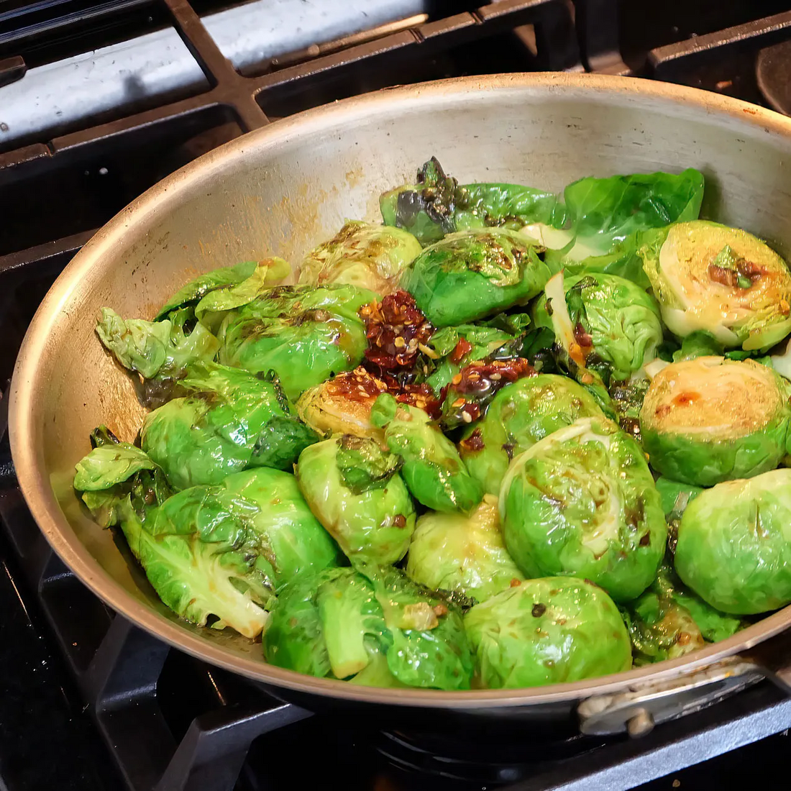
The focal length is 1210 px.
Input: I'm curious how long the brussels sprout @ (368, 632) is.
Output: ~1.7 in
